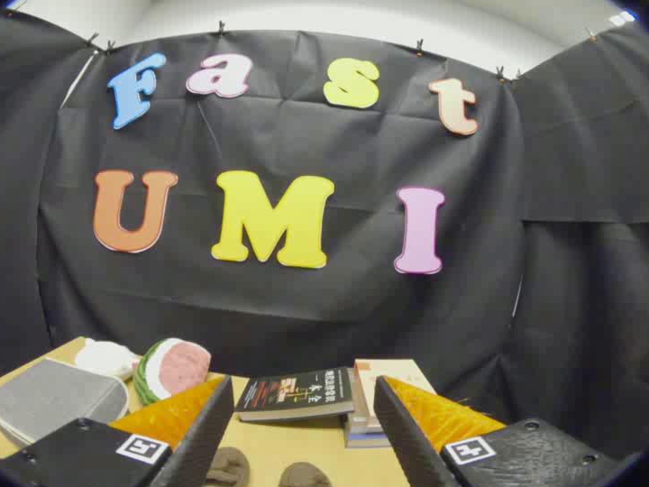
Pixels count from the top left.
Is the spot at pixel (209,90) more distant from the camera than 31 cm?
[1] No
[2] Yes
2
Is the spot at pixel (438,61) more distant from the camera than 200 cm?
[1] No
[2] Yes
1
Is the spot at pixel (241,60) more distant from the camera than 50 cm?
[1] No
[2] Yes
2
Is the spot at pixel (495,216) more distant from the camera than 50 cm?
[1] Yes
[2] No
1
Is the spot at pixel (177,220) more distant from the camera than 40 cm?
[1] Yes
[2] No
1
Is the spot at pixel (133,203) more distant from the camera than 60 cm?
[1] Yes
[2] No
1
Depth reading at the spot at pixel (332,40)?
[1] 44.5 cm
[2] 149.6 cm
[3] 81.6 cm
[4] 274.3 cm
3
